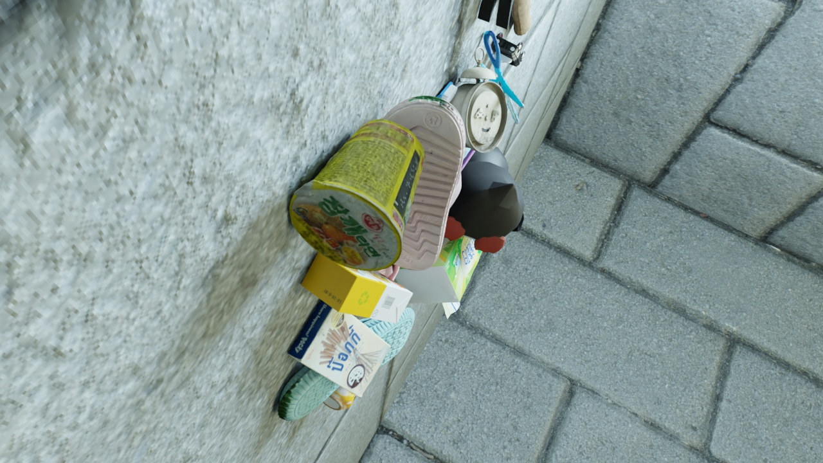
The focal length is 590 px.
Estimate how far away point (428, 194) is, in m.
0.613
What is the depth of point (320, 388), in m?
0.818
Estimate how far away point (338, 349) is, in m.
0.739
